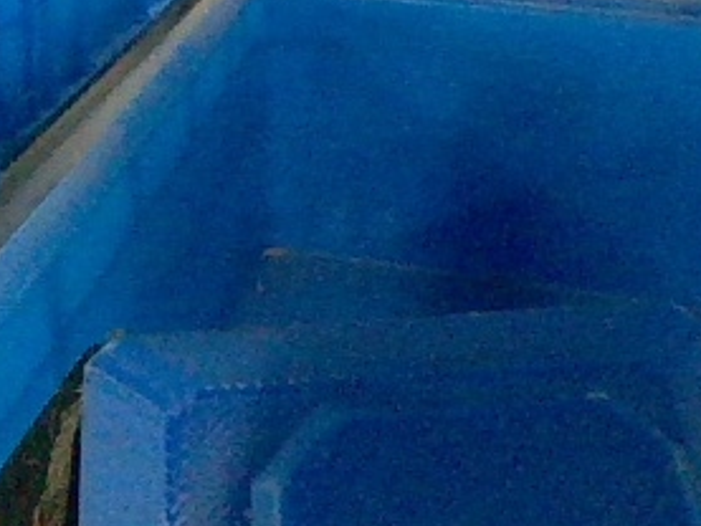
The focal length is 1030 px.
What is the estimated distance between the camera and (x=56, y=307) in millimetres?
296

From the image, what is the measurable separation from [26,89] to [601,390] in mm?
679

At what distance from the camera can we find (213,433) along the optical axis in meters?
0.065

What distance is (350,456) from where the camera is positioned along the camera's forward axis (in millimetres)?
66

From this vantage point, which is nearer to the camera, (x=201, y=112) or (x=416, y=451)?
(x=416, y=451)

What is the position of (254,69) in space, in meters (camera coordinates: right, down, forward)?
(-0.049, -0.099, 0.507)

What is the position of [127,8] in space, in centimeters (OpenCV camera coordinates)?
(-19.4, -22.2, 85.8)

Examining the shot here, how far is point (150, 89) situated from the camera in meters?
0.384

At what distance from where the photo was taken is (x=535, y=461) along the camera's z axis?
0.067m

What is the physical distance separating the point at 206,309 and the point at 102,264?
0.155m

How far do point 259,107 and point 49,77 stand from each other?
10.64 inches

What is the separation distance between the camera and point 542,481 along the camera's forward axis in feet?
0.219

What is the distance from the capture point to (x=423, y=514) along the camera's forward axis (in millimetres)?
65

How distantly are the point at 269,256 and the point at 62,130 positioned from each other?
23.8 cm

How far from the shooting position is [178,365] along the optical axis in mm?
69

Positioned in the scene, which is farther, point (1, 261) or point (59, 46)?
point (59, 46)

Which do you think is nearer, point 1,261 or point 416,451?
point 416,451
